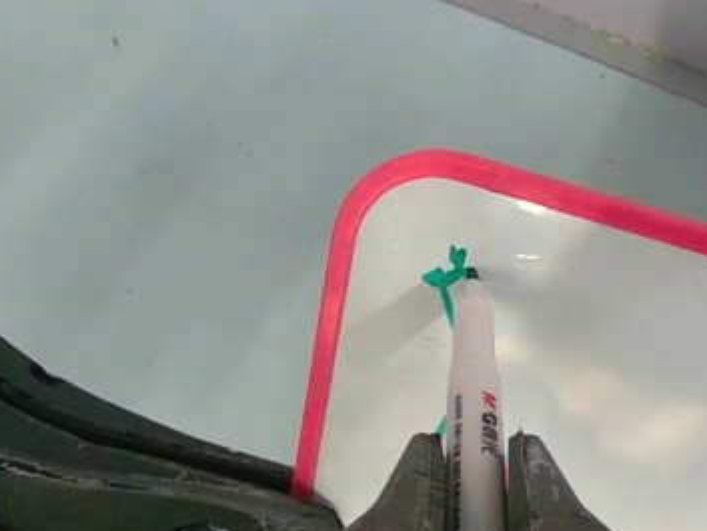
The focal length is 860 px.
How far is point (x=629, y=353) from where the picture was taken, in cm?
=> Point (x=629, y=353) appears at a camera distance of 18.7 cm.
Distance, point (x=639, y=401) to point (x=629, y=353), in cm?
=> A string stretched from point (x=639, y=401) to point (x=629, y=353) would measure 1.2 cm.
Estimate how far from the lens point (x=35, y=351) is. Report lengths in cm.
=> Seen from the camera, point (x=35, y=351) lies at a depth of 45.9 cm.
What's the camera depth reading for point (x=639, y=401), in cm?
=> The z-distance from the camera to point (x=639, y=401) is 18.9 cm.
